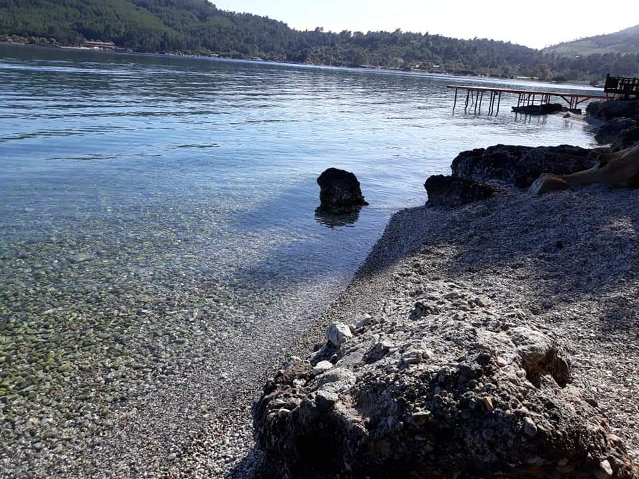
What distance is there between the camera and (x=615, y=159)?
14.9 meters

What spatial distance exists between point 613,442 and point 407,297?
4.64 m

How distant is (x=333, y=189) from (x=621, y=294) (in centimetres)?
1023

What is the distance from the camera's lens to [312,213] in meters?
15.9

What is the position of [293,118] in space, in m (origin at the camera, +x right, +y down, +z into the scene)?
(-2.08, -9.87, 42.03)

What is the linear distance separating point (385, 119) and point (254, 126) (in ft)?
44.9

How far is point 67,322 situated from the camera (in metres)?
8.00

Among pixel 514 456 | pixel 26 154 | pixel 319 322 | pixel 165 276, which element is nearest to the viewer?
pixel 514 456

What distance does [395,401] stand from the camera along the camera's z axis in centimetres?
352

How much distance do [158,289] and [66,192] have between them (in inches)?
342

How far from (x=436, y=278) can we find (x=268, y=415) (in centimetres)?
597

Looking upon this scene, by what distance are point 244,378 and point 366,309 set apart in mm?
2556

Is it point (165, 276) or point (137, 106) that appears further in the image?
point (137, 106)

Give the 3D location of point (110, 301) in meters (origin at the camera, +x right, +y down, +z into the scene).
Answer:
(-3.56, 1.05, 8.80)

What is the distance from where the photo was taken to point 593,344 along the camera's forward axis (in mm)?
6102

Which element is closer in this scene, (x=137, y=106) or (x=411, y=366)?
(x=411, y=366)

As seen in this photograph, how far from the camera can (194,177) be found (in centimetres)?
1961

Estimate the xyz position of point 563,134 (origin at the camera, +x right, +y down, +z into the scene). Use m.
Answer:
(19.18, -8.29, 40.69)

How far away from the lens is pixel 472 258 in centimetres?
1037

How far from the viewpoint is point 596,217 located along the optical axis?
11.2 metres

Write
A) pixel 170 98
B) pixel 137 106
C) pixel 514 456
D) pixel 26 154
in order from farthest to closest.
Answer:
pixel 170 98, pixel 137 106, pixel 26 154, pixel 514 456

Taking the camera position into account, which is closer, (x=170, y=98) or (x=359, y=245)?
(x=359, y=245)

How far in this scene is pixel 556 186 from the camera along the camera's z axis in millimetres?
14398
